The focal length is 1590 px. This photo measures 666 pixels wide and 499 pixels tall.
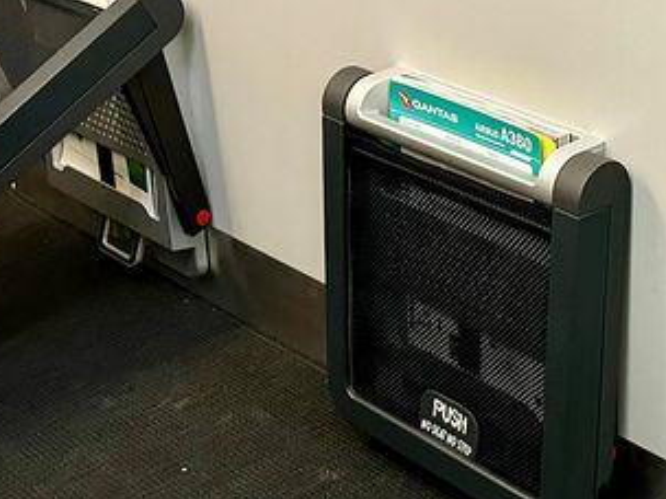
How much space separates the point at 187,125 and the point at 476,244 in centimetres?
57

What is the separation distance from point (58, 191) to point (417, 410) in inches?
34.0

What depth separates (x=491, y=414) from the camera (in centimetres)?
158

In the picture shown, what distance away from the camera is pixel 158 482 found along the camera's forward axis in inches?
68.8

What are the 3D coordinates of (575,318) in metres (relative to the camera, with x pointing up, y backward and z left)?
(-0.06, -1.44, -0.22)

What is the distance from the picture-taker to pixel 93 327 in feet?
6.74

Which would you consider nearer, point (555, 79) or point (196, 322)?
point (555, 79)

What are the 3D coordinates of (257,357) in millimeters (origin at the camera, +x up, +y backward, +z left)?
(-131, -1967, 92)

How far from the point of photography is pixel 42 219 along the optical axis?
7.72 ft

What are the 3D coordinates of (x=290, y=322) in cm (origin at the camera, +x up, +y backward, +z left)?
(-9, -197, 5)

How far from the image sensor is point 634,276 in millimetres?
1481

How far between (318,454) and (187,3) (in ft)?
1.84

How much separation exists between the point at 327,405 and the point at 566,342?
1.54 ft

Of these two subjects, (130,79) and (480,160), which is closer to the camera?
(480,160)

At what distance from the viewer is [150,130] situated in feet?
6.39

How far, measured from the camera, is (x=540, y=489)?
1.53m

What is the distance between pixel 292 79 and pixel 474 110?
34 centimetres

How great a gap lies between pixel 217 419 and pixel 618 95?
671 millimetres

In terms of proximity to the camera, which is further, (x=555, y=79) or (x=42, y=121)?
(x=42, y=121)

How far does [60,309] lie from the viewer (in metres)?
2.10

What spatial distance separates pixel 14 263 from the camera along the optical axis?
222 cm
